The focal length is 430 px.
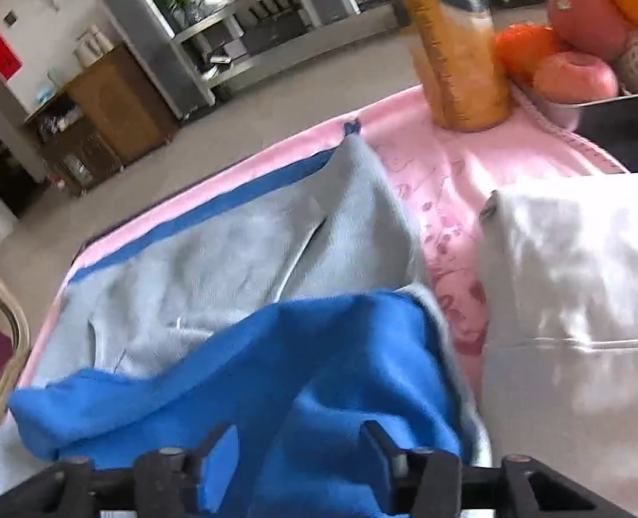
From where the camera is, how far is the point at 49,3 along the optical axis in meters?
1.852

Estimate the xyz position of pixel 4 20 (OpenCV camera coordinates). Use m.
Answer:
(-1.881, -1.592, 1.871)

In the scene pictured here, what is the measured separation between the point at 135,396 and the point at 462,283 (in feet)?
0.774

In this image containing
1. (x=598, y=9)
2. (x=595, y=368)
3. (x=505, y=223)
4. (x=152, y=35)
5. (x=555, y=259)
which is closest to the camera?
(x=595, y=368)

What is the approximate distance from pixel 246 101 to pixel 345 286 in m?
2.036

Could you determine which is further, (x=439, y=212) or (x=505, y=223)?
(x=439, y=212)

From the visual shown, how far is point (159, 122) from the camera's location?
2147 millimetres

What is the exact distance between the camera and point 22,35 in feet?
6.420

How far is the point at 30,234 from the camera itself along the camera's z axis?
253.8 centimetres

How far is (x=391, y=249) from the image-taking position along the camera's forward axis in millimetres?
318

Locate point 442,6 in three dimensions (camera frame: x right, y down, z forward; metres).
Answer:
(0.108, -0.226, 0.326)

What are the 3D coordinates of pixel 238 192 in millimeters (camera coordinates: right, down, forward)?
(-90, -76, 484)

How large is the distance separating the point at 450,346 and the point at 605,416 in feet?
0.302

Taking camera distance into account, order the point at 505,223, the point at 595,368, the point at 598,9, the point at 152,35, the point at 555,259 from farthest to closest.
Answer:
the point at 152,35 > the point at 598,9 > the point at 505,223 > the point at 555,259 > the point at 595,368

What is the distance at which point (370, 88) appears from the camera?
1616mm

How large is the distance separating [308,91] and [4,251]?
2552mm

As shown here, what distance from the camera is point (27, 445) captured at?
272mm

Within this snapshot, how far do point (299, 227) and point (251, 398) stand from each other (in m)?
0.178

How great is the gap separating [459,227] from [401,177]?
95 millimetres

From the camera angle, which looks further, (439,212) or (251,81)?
(251,81)

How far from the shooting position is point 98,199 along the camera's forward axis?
7.084 ft

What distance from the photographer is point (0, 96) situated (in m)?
2.274

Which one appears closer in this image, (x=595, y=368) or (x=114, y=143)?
(x=595, y=368)
